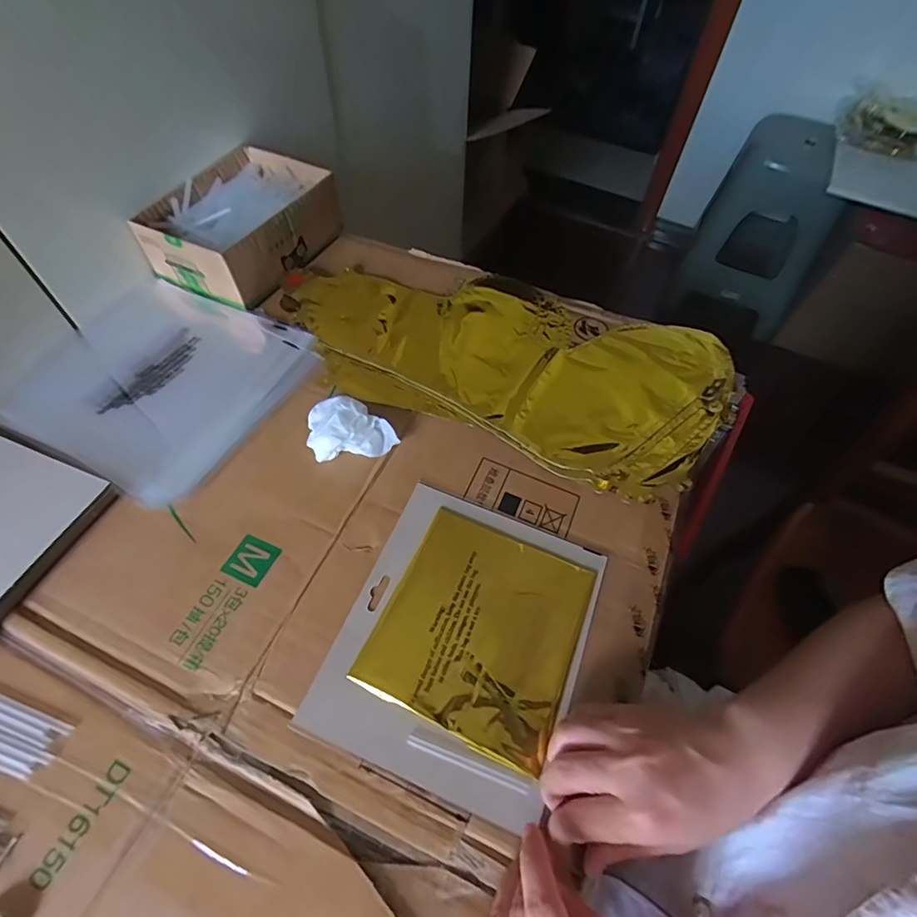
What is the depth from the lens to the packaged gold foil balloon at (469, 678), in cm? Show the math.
Edges: (529, 525), (415, 786)
Real size across the view ≈ 20.5 cm
Size in pixels = sqrt((529 - 415)^2 + (786 - 525)^2) = 285 px
Focal length ≈ 490 px
Distance = focal length * real size / size in pixels = 490 * 20.5 / 285 = 35.2 cm
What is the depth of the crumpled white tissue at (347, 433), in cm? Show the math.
Edges: (306, 440), (400, 440)
Real size across the view ≈ 8.1 cm
Size in pixels = 400 - 306 = 94 px
Distance = focal length * real size / size in pixels = 490 * 8.1 / 94 = 42.2 cm
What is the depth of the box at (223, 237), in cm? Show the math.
Edges: (165, 279), (329, 170)
Real size across the view ≈ 22.2 cm
Size in pixels = sqrt((329 - 165)^2 + (279 - 170)^2) = 197 px
Distance = focal length * real size / size in pixels = 490 * 22.2 / 197 = 55.2 cm
